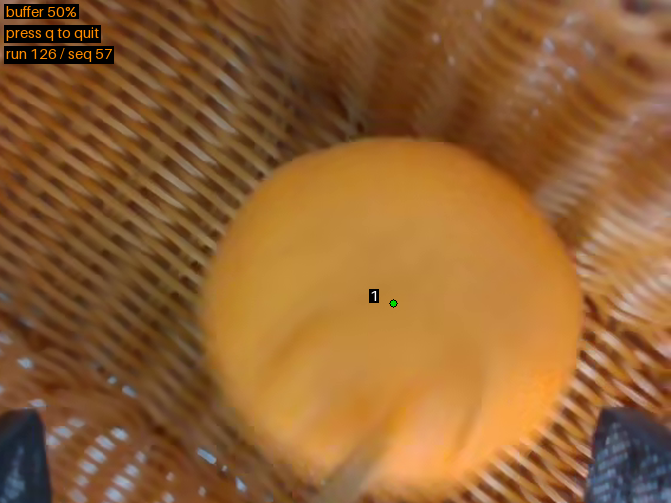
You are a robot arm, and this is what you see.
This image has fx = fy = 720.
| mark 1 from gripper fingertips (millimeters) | 47 |
